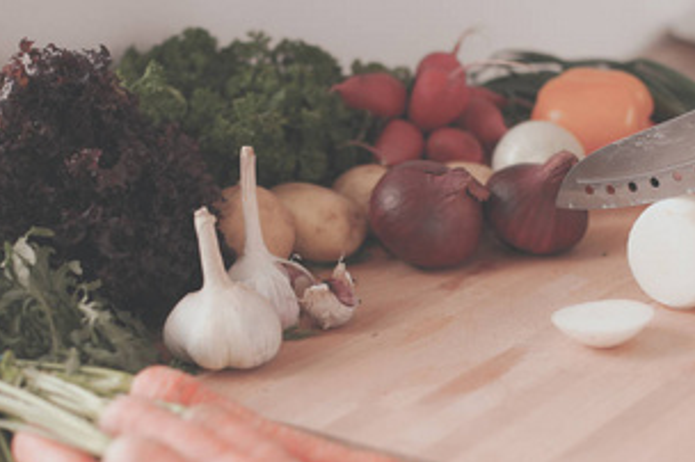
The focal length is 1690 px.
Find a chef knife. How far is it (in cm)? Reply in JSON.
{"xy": [677, 156], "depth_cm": 102.5}
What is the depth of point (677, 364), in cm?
94.8
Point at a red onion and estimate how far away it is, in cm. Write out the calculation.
Pixel: (428, 213)
Endpoints: (371, 195), (481, 232)
Size in pixels = √((481 - 371)² + (232 - 195)²) = 116 px
Real size ≈ 7.6 cm
Depth = focal length · real size / size in pixels = 1690 · 7.6 / 116 = 110.7 cm
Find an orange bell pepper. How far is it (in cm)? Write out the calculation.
Pixel: (595, 104)
Endpoints: (536, 101), (652, 108)
Size in pixels = √((652 - 536)² + (108 - 101)²) = 116 px
Real size ≈ 9.3 cm
Depth = focal length · real size / size in pixels = 1690 · 9.3 / 116 = 135.5 cm
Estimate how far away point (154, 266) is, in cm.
101.0
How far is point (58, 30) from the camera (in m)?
1.17
